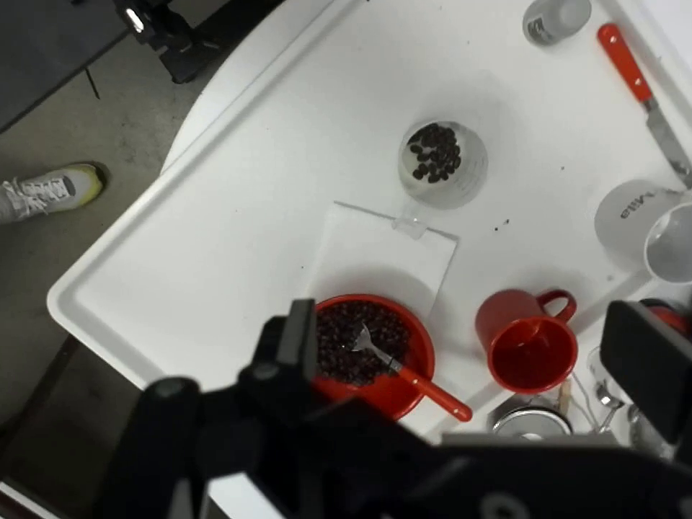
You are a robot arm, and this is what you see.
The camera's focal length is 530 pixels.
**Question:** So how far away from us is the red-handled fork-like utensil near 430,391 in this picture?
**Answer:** about 0.552 m

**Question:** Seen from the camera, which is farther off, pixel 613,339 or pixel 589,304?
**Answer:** pixel 589,304

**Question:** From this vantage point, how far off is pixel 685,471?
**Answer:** about 0.079 m

